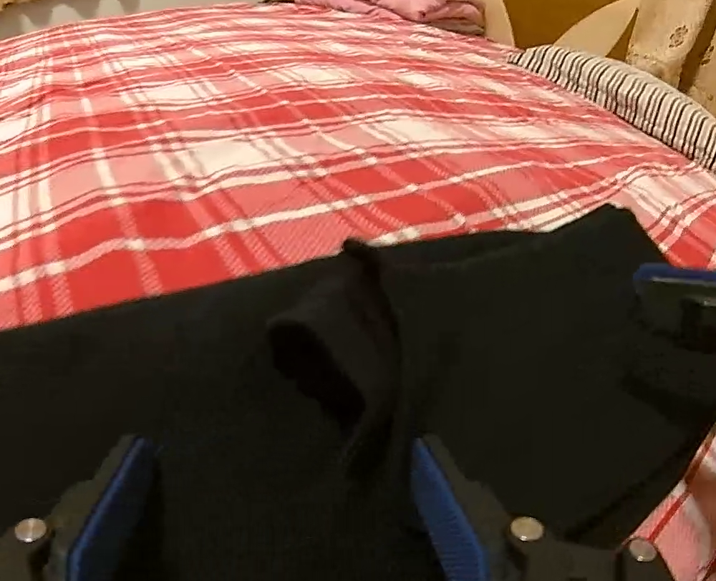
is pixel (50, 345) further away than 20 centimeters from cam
No
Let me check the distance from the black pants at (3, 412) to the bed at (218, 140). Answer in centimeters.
It's about 22.5 centimeters.
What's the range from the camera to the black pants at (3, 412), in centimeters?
Its depth is about 9.3 centimeters.
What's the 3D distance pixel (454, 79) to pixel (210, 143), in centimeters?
It comes to 41.7 centimeters.
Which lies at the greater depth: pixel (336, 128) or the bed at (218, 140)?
Pixel (336, 128) is more distant.
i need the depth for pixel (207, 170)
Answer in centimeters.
Roughly 23.6 centimeters from the viewpoint.
